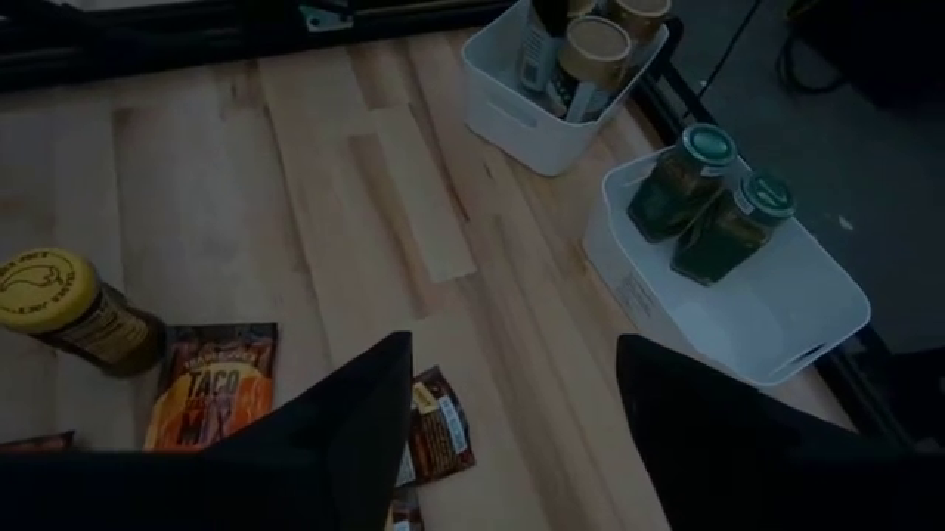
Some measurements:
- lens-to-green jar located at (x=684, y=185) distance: 38.4 cm
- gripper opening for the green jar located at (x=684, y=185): 5.5 cm
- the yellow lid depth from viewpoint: 26.3 cm
